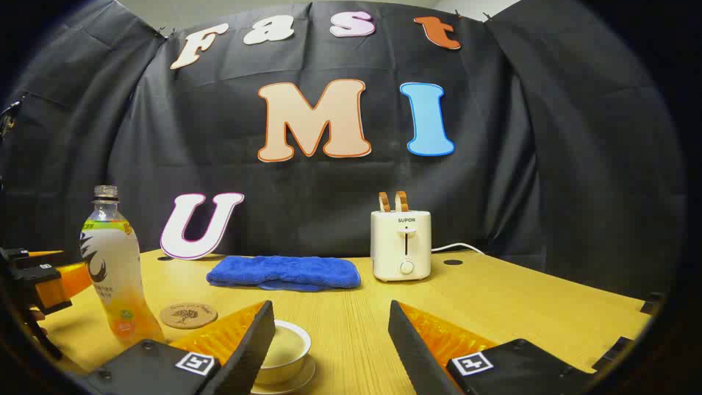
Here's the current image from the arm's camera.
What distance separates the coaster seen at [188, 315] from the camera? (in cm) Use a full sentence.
The distance between the lens and the coaster seen at [188, 315] is 25.1 cm.

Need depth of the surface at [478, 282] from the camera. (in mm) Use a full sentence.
In camera coordinates, the surface at [478, 282] has a depth of 415 mm.

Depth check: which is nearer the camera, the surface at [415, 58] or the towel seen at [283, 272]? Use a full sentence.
When the surface at [415, 58] and the towel seen at [283, 272] are compared by distance to the camera, the closer is the towel seen at [283, 272].

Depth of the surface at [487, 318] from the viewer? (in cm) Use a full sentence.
Relative to the camera, the surface at [487, 318] sits at a depth of 25.8 cm.

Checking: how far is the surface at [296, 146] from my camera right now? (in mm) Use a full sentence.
Relative to the camera, the surface at [296, 146] sits at a depth of 725 mm.

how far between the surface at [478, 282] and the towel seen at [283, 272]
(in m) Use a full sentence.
Between the surface at [478, 282] and the towel seen at [283, 272], the distance is 0.406 m.

